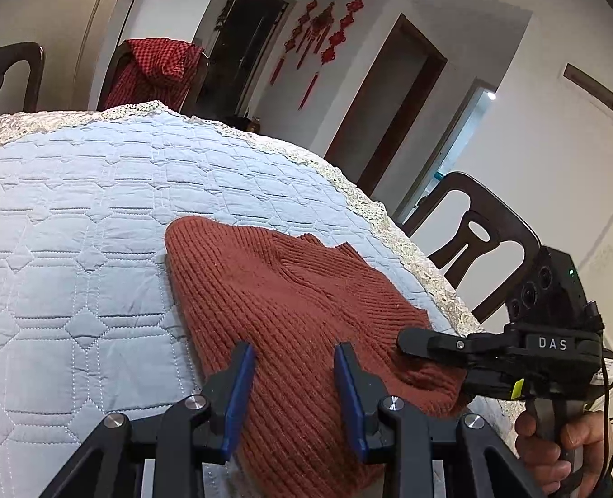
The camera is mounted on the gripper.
Operator: At which pixel can you see the rust-red ribbed knit garment, and how far away, in inches?
Robot: (x=288, y=310), 5.5 in
Operator: Depth of the light blue quilted table cover @ (x=62, y=246) from the viewer? Answer in a sentence.
Robot: It's roughly 5.9 in from the lens.
